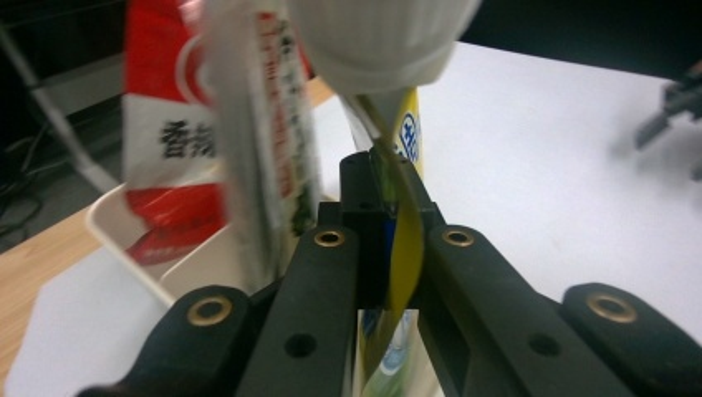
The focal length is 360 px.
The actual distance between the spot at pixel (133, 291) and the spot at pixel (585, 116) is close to 56 centimeters.
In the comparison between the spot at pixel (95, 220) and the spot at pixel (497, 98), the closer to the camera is the spot at pixel (95, 220).
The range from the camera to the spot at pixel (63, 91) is 133 centimeters.
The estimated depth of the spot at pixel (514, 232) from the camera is 33 centimeters.
